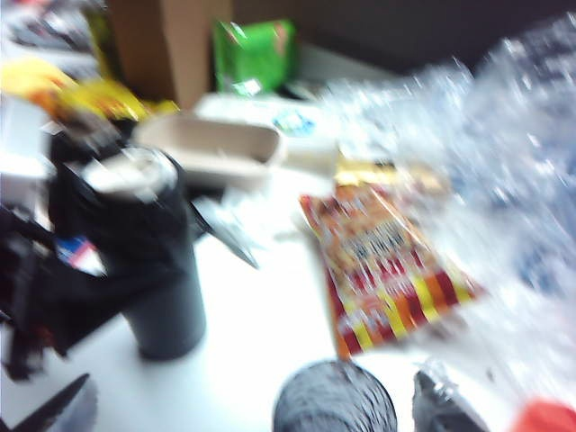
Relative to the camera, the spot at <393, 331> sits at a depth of 37.8 cm.
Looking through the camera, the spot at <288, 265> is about 45.5 cm away.
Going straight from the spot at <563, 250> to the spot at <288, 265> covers 25.6 cm.
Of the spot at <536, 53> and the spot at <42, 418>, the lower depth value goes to the spot at <42, 418>.
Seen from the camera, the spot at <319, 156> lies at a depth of 56.6 cm.
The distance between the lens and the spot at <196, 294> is 33.7 cm.
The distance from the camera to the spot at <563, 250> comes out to 32.8 cm.
